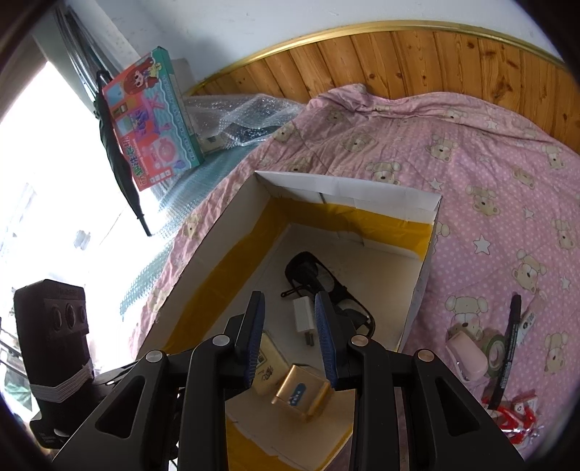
distance camera to the point at <176, 201>: 66.1 cm.
range the point at <132, 155> to the point at <176, 201>: 29.0 cm.
depth of the point at <442, 294>: 21.3 cm.
farther of the point at <132, 155> and the point at <255, 242>: The point at <132, 155>.
nearest pick (the point at <178, 73>, the point at <402, 232>): The point at <402, 232>.
camera depth of the point at <216, 261>: 26.4 cm.
